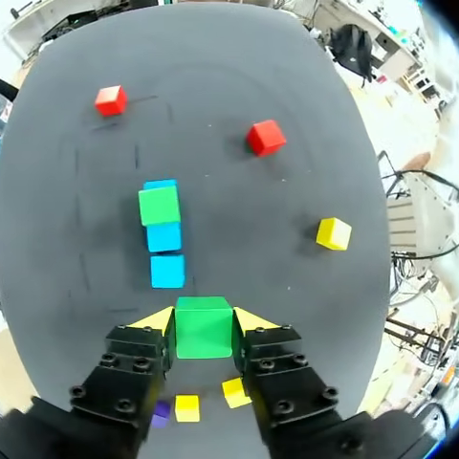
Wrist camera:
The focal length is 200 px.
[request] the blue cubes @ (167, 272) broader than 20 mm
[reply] Yes.
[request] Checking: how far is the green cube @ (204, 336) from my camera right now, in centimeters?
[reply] 10.0 cm.
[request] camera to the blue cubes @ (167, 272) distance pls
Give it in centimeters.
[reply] 18.5 cm.
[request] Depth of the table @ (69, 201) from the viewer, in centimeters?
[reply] 21.2 cm.
